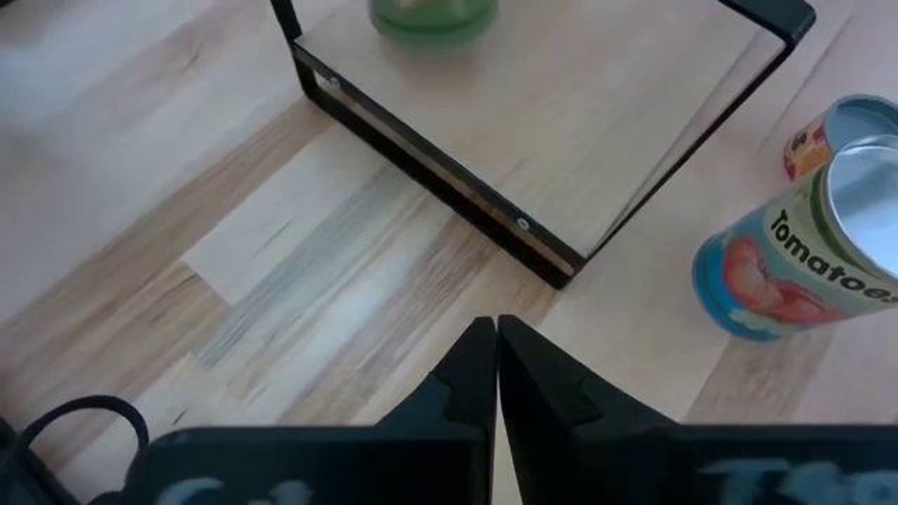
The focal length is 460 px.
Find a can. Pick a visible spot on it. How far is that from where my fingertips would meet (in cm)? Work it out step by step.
Where the fingertips would meet: pixel (495, 336), depth ≈ 11.0 cm
Can: pixel (796, 271), depth ≈ 19.6 cm
Forward = object depth - fingertip depth = 19.6 - 11.0 = 8.6 cm
Right of the fingertips ≈ 13.9 cm
Down from the fingertips ≈ -1.3 cm
Total distance = sqrt(forward^2 + right^2 + down^2) = sqrt(8.6^2 + 13.9^2 + (-1.3)^2) = 16.4 cm
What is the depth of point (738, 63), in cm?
27.0
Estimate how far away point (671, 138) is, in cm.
24.6
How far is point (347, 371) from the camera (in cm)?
23.5
